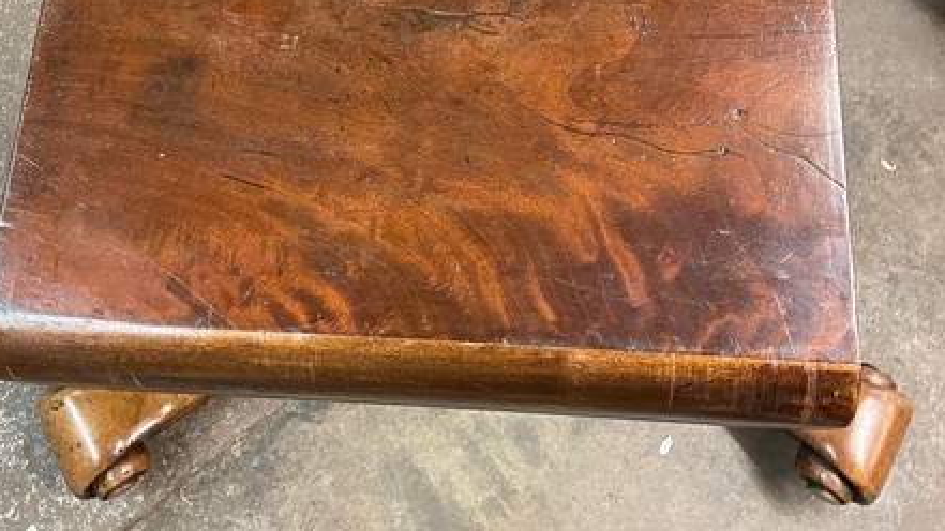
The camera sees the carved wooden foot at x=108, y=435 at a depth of 124.6 cm.
